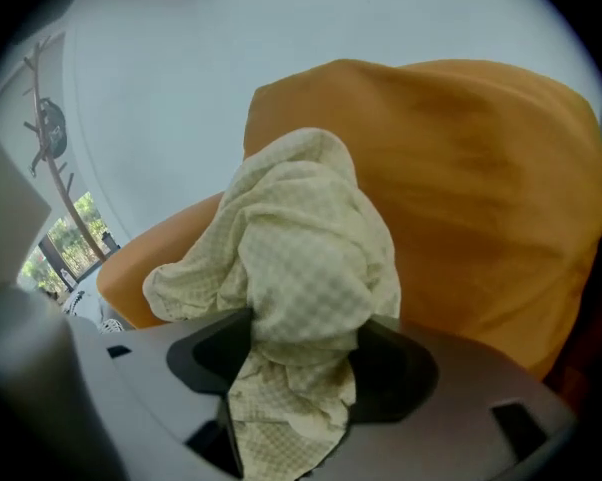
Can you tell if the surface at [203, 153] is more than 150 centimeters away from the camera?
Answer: nope
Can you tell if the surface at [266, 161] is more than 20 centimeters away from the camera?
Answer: nope
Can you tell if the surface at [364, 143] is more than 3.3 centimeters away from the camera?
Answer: yep
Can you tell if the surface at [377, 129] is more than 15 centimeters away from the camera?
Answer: nope
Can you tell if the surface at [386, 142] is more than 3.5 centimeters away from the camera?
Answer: yep
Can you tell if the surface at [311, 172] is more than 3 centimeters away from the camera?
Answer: yep
